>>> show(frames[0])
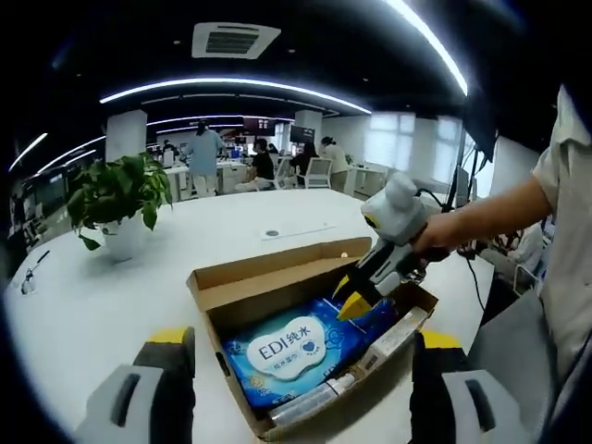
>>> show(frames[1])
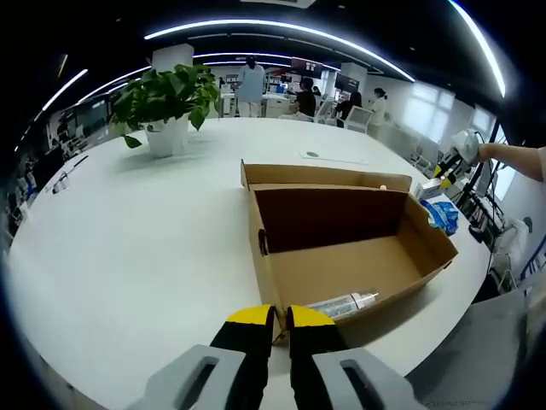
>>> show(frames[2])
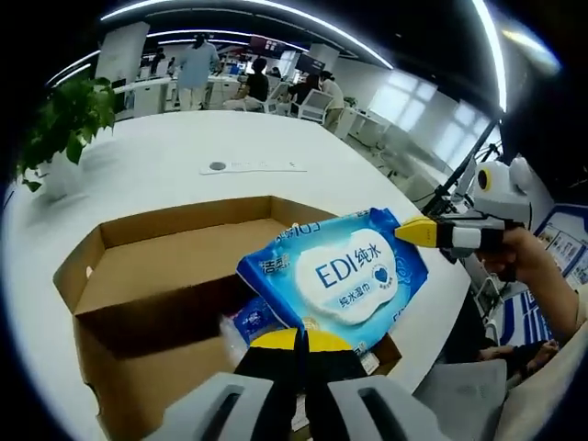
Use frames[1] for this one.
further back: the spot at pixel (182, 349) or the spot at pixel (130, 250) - The spot at pixel (130, 250)
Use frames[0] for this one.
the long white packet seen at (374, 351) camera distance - 0.7 ft
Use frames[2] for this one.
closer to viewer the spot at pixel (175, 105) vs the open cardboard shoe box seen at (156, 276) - The open cardboard shoe box seen at (156, 276)
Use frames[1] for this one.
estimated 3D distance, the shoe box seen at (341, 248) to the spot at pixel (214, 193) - 0.8 ft
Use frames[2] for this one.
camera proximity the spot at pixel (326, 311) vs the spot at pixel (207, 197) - The spot at pixel (326, 311)
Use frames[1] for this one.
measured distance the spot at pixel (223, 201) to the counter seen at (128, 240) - 0.6 ft
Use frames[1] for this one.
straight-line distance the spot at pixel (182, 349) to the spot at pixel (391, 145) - 16.5 ft
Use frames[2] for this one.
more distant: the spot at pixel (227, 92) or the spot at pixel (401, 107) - The spot at pixel (401, 107)
